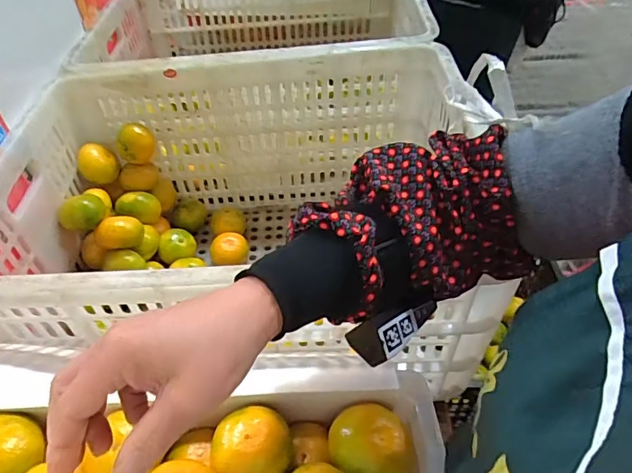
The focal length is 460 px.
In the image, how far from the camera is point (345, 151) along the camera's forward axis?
0.80 m

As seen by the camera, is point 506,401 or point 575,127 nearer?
point 506,401

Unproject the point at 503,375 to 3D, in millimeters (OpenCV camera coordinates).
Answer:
(101, 75, 260)

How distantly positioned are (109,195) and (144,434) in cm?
58.8

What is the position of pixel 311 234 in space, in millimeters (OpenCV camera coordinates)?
(-4, -2, 295)

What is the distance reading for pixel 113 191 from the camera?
29.03 inches

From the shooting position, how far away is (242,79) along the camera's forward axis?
0.69m

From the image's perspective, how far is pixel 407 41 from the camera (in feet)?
2.18

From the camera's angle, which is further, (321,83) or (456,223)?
(321,83)

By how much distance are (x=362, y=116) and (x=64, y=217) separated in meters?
0.48

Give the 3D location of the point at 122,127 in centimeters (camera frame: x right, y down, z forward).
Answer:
(-31.1, -17.5, 70.9)

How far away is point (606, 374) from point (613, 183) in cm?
10.4

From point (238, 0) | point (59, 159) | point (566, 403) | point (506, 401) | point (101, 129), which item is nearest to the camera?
point (566, 403)

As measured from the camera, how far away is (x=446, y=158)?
1.087ft

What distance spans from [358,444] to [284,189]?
55.0cm

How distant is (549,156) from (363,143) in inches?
20.84

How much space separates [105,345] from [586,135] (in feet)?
0.95

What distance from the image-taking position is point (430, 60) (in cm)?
66.7

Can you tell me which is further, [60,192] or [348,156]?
[348,156]

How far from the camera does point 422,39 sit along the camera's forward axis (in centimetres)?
68.1

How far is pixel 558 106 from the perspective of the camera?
1837 mm

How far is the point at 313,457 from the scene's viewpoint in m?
0.40

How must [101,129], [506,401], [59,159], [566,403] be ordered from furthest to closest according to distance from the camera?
[101,129] → [59,159] → [506,401] → [566,403]
